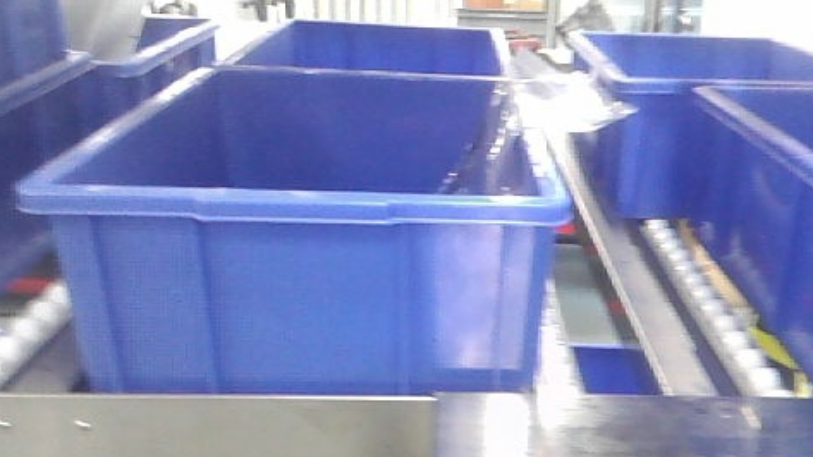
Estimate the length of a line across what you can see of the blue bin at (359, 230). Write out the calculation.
Real size ≈ 32.0 cm
Edge pixels: (53, 228), (552, 232)
Size in the image = √((552 − 53)² + (232 − 228)²) = 499 px
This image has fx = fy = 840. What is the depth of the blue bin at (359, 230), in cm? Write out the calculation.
Distance from the camera = focal length × real size ÷ size in the image = 840 × 32.0 ÷ 499 = 53.9 cm
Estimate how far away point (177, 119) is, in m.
0.813
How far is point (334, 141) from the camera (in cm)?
96.9
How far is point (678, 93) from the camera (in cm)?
96.8
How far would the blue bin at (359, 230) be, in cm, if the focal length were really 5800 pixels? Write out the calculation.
Distance from the camera = focal length × real size ÷ size in the image = 5800 × 32.0 ÷ 499 = 371.9 cm
